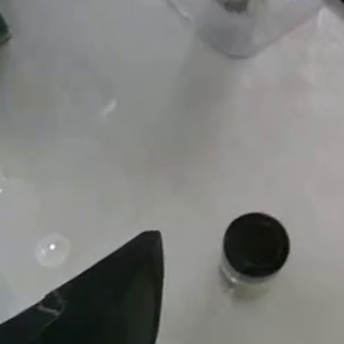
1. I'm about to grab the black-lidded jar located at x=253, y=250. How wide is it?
Roughly 4.2 cm.
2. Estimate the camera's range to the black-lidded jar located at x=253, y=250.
Roughly 32.0 cm.
